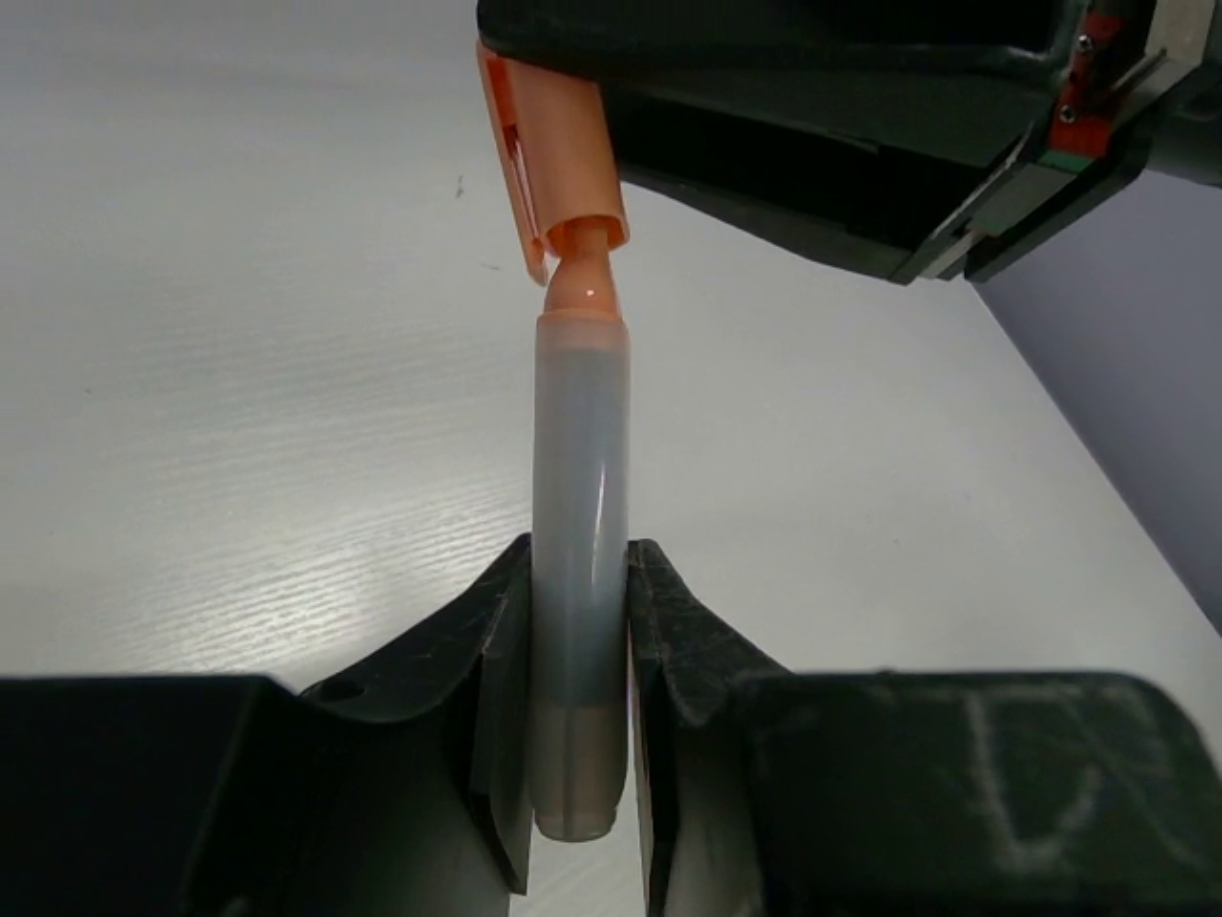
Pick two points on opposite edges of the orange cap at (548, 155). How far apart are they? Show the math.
True span: about 1.9 cm
Edge pixels: (502, 166), (610, 141)
Span in the image = sqrt((610 - 502)^2 + (166 - 141)^2) = 111 px
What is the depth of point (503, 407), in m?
0.340
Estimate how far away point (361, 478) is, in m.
0.290
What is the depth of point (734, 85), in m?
0.105
